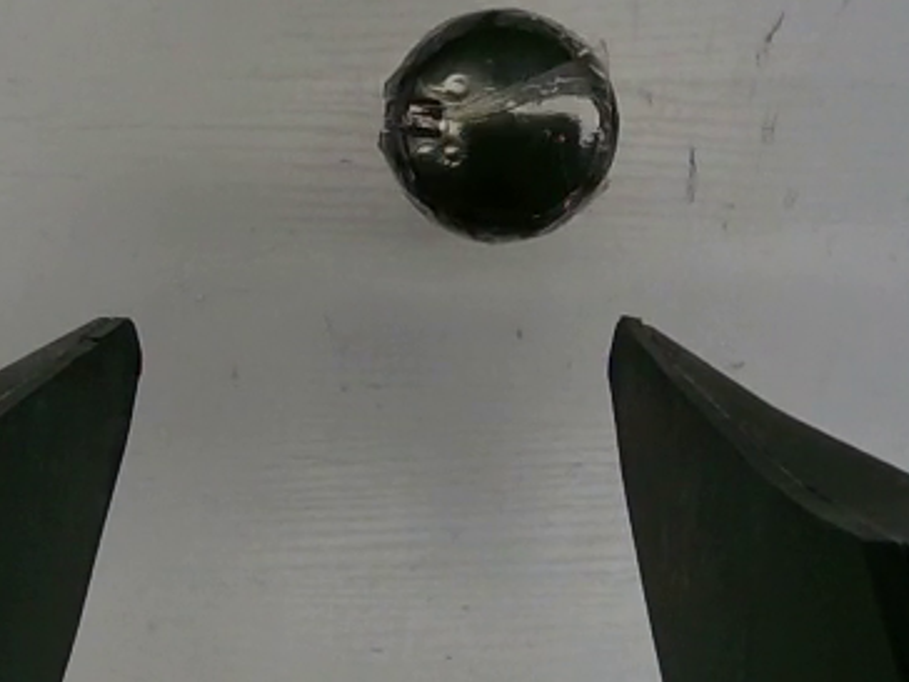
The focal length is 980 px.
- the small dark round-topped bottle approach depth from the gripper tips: 40 millimetres
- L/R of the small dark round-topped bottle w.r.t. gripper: Right
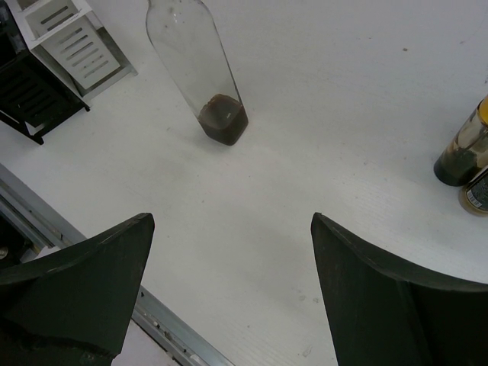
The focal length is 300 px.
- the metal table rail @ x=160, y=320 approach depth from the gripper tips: 20 millimetres
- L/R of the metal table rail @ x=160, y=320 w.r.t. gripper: Left
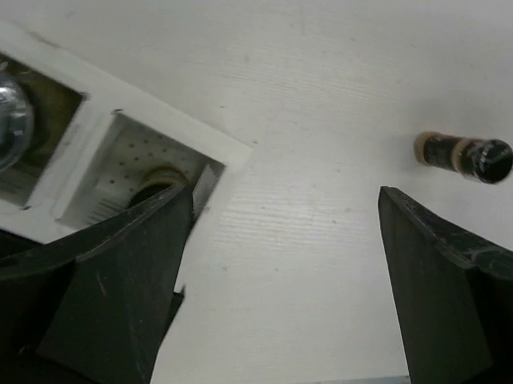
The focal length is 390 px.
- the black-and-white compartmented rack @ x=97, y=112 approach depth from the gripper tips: 78 millimetres
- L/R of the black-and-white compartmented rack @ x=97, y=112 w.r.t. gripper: Left
